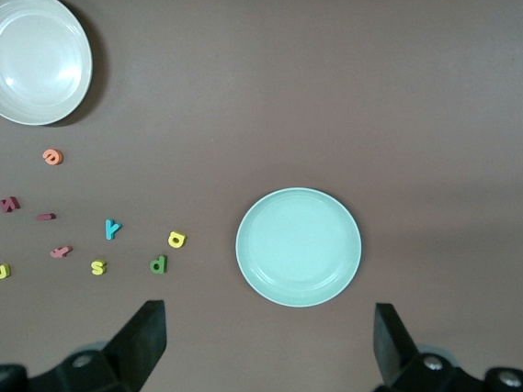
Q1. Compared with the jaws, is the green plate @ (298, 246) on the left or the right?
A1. right

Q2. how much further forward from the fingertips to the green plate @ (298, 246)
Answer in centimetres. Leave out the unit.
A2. 41.2

